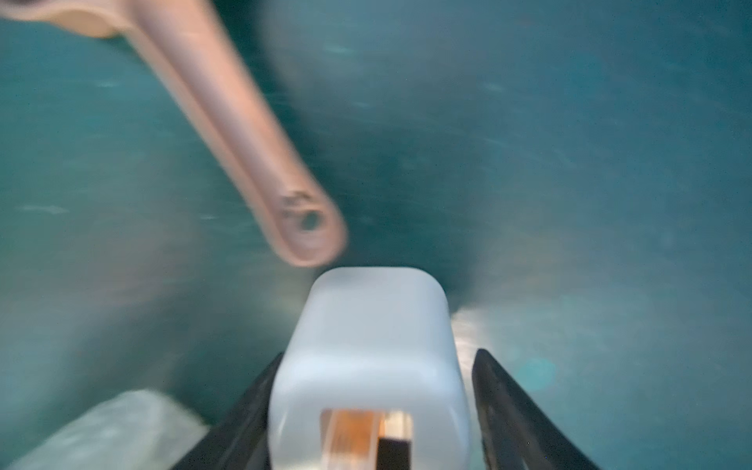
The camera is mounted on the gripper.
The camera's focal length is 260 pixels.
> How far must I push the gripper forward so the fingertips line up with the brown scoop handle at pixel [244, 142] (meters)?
0.023 metres.
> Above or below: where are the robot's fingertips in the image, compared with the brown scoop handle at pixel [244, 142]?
Below.
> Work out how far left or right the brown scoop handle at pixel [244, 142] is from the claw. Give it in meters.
Left: 0.042 metres.
